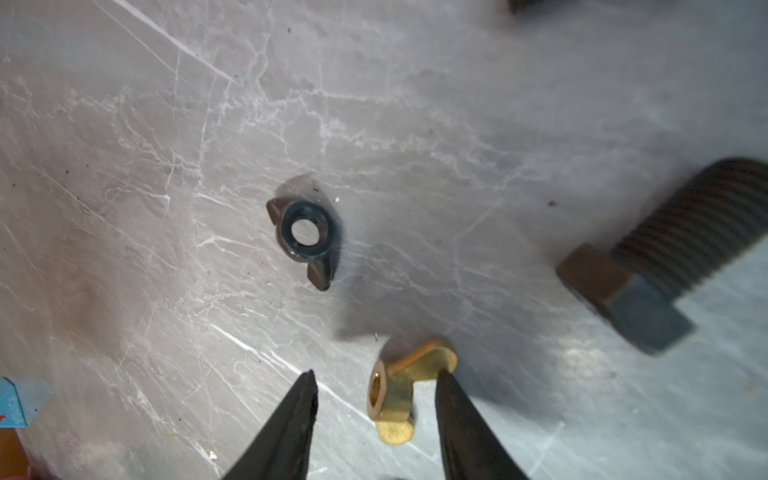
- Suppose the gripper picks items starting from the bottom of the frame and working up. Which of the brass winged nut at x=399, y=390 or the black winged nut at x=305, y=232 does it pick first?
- the brass winged nut
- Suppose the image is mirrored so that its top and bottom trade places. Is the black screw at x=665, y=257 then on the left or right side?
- right
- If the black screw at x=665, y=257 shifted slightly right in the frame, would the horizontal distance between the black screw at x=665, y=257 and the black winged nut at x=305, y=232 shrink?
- no
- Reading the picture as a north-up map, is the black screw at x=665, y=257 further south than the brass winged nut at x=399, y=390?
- no
